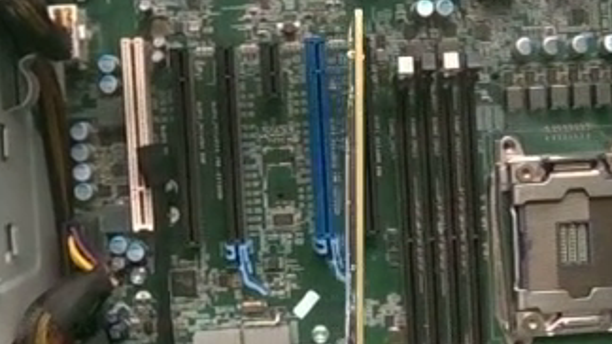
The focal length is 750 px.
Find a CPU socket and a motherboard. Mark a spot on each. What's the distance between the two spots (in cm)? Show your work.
CPU socket: at (573, 222), depth ≈ 34.5 cm
Motherboard: at (539, 301), depth ≈ 34.4 cm
Difference across the image ≈ 4.0 cm
Depth difference = 34.5 - 34.4 = 0.1 cm
Total distance = sqrt(difference across the image^2 + depth difference^2) = sqrt(4.0^2 + 0.1^2) = 4.0 cm
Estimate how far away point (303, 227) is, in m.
0.345
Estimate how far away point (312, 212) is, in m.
0.345
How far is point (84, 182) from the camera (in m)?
0.338
